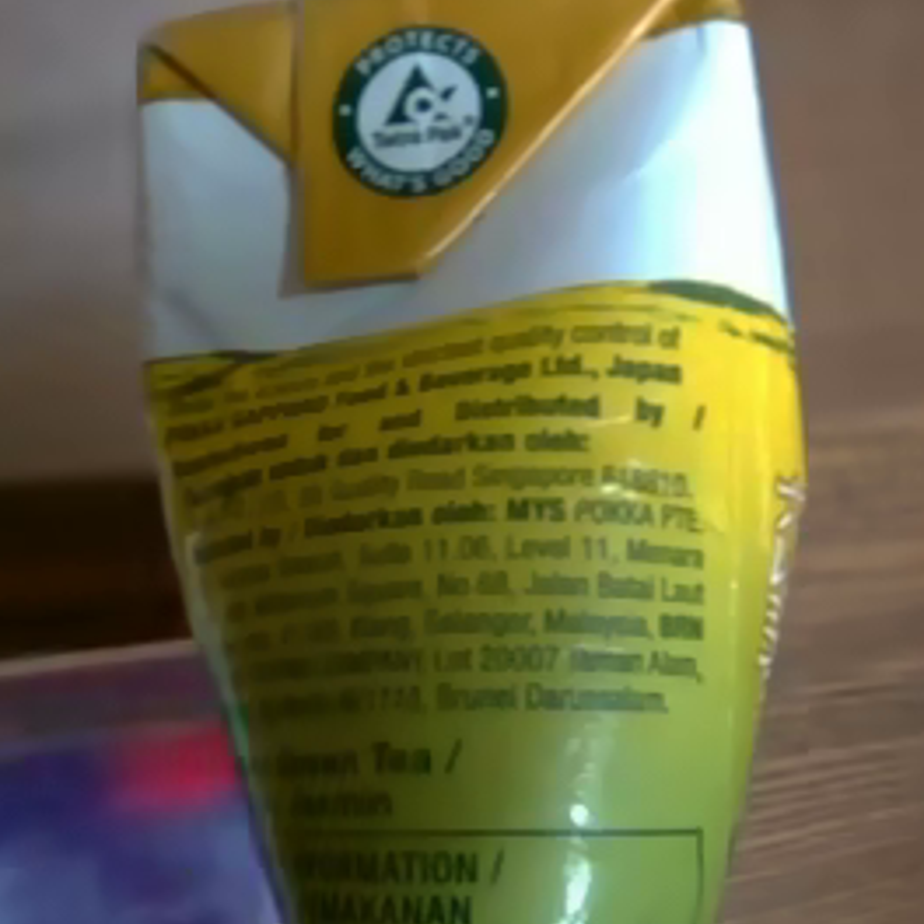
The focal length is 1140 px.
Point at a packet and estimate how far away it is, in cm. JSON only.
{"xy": [477, 390], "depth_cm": 6.0}
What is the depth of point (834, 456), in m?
0.293
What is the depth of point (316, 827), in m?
0.061
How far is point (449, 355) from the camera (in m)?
0.060
